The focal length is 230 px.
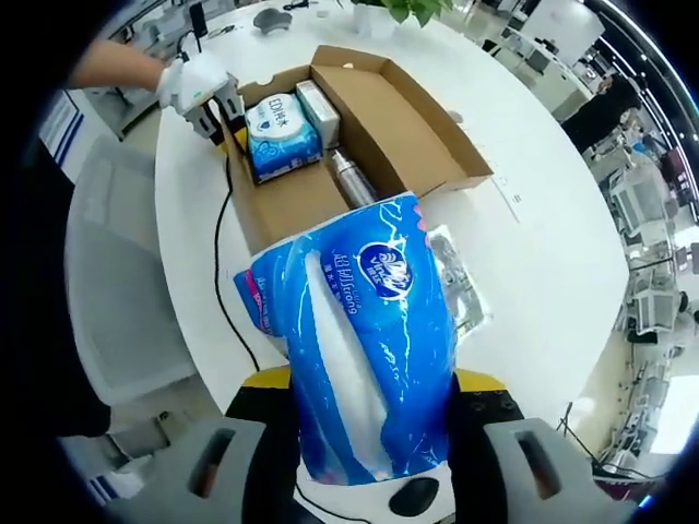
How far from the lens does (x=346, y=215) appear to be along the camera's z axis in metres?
0.084

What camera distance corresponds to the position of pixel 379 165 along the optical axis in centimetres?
24.2

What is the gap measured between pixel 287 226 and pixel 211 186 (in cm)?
15.5

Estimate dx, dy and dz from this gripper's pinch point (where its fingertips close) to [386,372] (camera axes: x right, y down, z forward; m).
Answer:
(-0.005, -0.019, -0.055)

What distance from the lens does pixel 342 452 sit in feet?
0.222

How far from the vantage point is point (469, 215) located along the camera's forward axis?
0.332 metres

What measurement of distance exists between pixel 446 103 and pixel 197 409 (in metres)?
0.720

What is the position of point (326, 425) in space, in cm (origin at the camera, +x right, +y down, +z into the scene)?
(-1.6, 5.9, 7.0)

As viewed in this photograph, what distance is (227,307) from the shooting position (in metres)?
0.253

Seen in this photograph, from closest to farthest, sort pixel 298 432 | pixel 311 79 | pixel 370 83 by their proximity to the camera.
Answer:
pixel 298 432, pixel 311 79, pixel 370 83

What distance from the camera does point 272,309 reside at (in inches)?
3.23

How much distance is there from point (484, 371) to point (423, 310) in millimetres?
296

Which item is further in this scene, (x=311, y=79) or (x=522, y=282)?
(x=522, y=282)

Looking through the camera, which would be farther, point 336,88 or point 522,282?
point 522,282

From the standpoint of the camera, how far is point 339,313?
7.6cm

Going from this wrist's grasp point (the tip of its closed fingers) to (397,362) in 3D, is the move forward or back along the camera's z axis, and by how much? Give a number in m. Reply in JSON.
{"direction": "back", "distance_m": 0.055}

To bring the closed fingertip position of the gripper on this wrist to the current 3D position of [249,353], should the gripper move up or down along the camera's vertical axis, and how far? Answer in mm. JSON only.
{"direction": "down", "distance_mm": 51}

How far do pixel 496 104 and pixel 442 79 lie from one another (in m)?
0.162

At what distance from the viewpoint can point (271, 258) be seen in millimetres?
85

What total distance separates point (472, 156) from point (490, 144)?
0.171 m

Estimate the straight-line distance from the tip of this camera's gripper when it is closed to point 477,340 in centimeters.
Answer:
22.8

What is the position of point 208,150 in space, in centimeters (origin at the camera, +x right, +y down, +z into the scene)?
(-27.7, -20.3, 28.9)

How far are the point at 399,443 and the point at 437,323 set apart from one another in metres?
0.050

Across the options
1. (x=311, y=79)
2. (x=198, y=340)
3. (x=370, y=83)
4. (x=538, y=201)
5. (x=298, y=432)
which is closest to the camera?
(x=298, y=432)

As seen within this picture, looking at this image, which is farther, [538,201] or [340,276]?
[538,201]

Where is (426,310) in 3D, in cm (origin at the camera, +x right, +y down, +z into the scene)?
(2.0, 1.5, 7.7)

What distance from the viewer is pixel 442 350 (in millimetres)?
78
